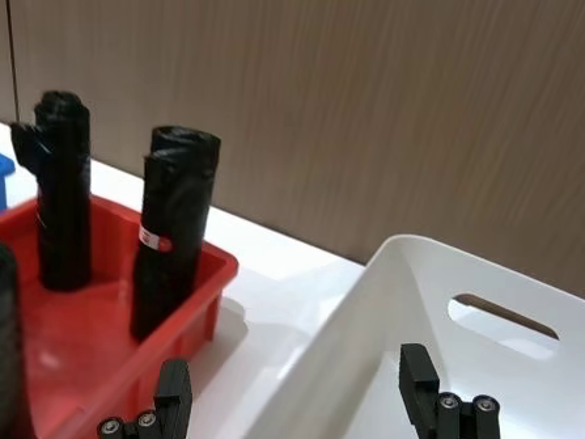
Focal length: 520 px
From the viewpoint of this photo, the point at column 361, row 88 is 47.0 centimetres away.
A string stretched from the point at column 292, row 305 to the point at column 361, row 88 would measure 20.9 centimetres.
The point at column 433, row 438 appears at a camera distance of 13.5 centimetres.
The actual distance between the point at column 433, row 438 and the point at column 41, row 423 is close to 28.3 centimetres.
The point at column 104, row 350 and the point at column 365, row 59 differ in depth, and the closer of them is the point at column 104, row 350.
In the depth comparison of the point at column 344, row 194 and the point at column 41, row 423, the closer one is the point at column 41, row 423.
